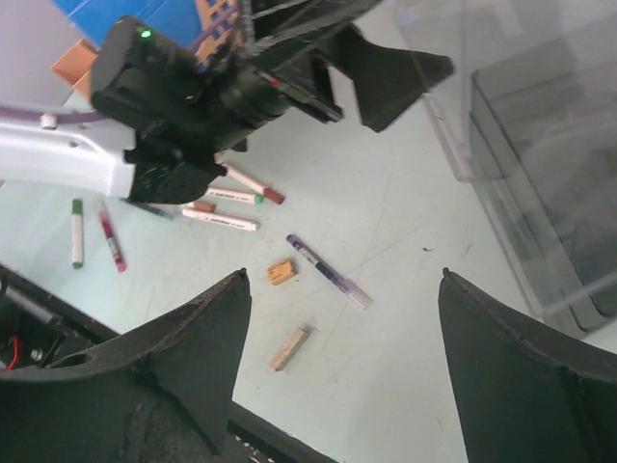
fingertip-to-purple pen lateral offset - left 4 mm
remaining stroke from the gripper tips to the purple pen - 182 mm
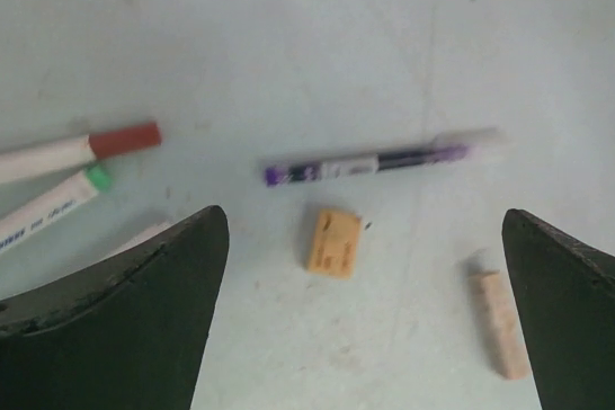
fingertip-to-small tan block at 339,224 lateral offset - left 12 mm
remaining stroke from the gripper tips to the small tan block at 339,224 - 50 mm
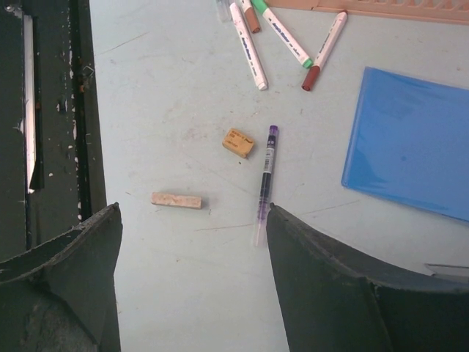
fingertip-to-stiff blue plastic folder lateral offset - right 269 mm
remaining stroke from the gripper tips to the purple pen - 139 mm
